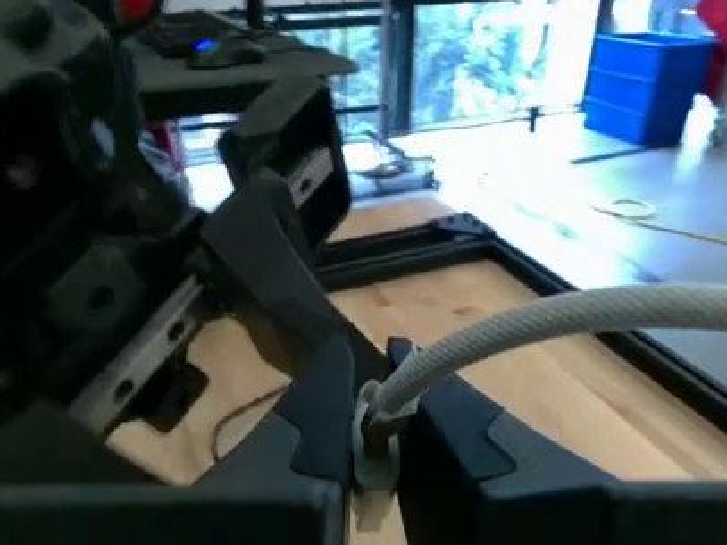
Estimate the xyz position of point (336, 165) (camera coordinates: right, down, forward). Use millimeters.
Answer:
(-9, -35, 190)

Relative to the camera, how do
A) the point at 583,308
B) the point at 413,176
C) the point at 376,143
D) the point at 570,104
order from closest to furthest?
the point at 583,308 → the point at 413,176 → the point at 376,143 → the point at 570,104

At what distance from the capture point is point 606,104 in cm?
394.9

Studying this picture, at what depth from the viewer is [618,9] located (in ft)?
13.22

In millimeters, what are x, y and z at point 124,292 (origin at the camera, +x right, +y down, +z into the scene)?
(-62, 5, 145)

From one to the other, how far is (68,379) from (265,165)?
7.6cm

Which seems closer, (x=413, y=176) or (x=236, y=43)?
(x=236, y=43)

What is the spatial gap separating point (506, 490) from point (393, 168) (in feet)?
10.92

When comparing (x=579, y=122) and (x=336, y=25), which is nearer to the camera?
(x=336, y=25)

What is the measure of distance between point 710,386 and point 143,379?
0.44 m

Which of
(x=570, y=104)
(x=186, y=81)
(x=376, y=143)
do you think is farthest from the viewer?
(x=570, y=104)

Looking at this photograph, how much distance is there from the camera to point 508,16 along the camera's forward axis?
370.6 centimetres

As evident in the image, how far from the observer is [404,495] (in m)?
0.09

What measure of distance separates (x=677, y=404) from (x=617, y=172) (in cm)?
331.6

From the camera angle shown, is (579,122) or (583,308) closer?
(583,308)

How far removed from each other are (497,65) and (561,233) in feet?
5.17

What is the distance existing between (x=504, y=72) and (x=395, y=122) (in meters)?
0.82

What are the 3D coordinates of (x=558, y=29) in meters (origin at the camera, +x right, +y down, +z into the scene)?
(1.273, -1.600, 3.890)

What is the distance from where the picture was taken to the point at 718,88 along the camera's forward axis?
3851mm

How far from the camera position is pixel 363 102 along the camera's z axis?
3.54m

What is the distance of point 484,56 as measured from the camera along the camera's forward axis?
12.370ft

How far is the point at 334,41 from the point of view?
10.832 ft

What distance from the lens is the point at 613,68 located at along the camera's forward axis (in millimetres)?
3843
